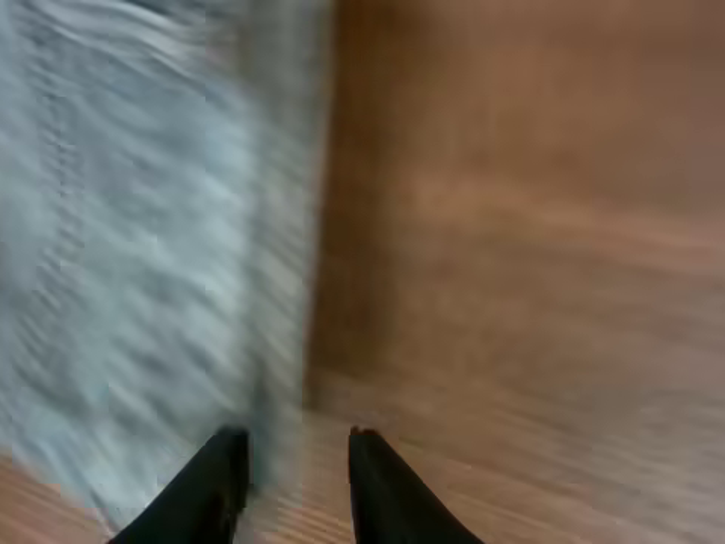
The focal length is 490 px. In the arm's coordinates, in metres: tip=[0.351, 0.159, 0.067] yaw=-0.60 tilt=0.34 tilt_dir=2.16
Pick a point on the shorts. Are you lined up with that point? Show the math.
Shorts: pixel (77, 227)
Going straight down, the gripper lands at: (371, 308)
Error right in the image ≈ -0.123 m
Error up in the image ≈ 0.018 m
Image right, in the arm's axes = (cos(yaw), sin(yaw)) = (cos(-0.60), sin(-0.60)) = (0.825, -0.565)
Image up, in the arm's axes = (-sin(yaw), cos(yaw)) = (0.565, 0.825)
Move = error right × image right + error up × image up = -0.123 × (0.825, -0.565) + 0.018 × (0.565, 0.825) = (-0.091, 0.084) m
Goal = tip + move = (0.351, 0.159) + (-0.091, 0.084) = (0.260, 0.243) m
Length of the move = √((-0.091)² + 0.084²) = 0.124 m
Lined up (within 0.02 m)? 0.124 ≥ 0.02, so no
